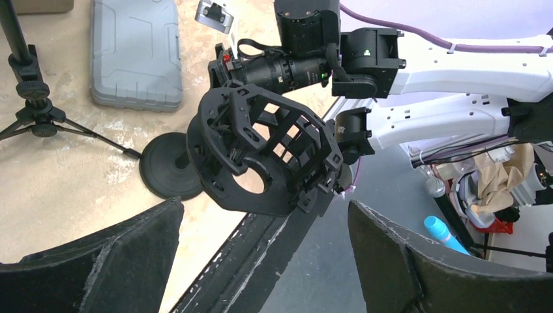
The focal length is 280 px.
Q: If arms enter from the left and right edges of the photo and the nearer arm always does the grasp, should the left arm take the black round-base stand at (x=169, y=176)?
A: Yes
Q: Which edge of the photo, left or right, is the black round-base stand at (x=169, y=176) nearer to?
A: Left
